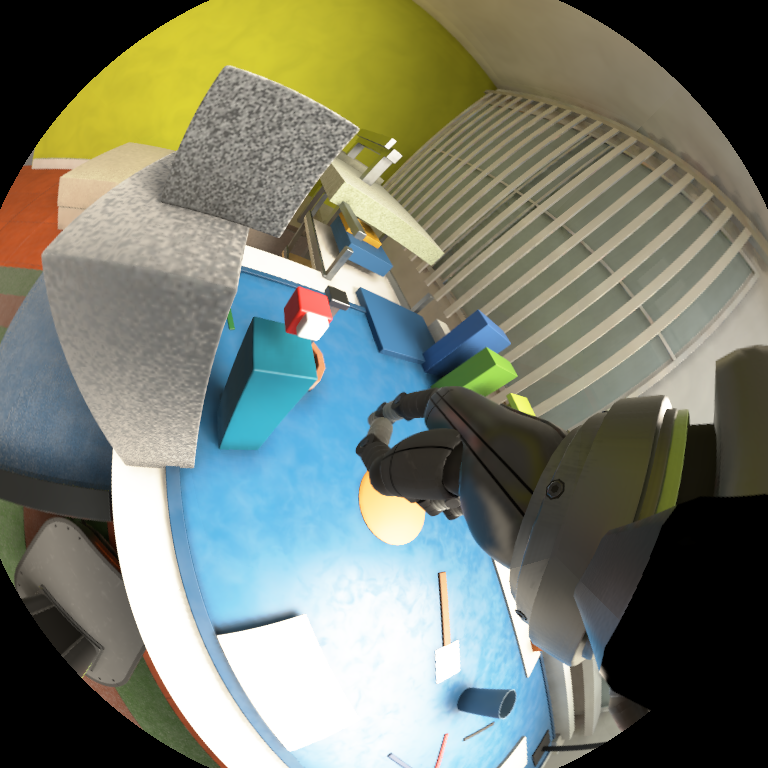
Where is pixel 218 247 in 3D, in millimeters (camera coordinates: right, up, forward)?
(-78, 64, 90)

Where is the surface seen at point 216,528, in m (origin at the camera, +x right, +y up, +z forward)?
(-0.204, -0.176, 0.227)

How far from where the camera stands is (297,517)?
309 mm

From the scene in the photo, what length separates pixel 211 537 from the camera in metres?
0.216

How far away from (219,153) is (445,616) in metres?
0.652

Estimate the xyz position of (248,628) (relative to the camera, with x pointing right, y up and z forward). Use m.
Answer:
(-0.162, -0.291, 0.170)

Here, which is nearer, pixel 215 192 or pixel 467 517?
pixel 467 517

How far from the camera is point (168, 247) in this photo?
69mm

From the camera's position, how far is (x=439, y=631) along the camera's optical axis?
0.311m

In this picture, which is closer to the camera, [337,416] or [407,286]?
[337,416]

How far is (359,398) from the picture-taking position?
0.529 metres

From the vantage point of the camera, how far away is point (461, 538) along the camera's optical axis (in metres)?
0.495

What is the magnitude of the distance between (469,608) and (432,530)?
0.225 meters

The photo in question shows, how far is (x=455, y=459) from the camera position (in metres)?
0.072

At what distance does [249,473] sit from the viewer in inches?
11.75

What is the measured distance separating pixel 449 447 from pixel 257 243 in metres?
1.953

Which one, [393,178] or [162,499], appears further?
[393,178]

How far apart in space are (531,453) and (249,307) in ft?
1.734

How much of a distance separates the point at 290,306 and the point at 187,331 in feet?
0.308

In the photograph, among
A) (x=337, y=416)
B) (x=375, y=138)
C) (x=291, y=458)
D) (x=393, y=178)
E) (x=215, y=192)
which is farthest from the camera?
(x=393, y=178)

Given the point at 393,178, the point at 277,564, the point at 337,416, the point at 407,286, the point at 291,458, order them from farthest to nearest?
the point at 393,178 > the point at 407,286 > the point at 337,416 > the point at 291,458 > the point at 277,564

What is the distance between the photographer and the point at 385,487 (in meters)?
0.094

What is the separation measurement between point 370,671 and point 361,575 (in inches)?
6.96
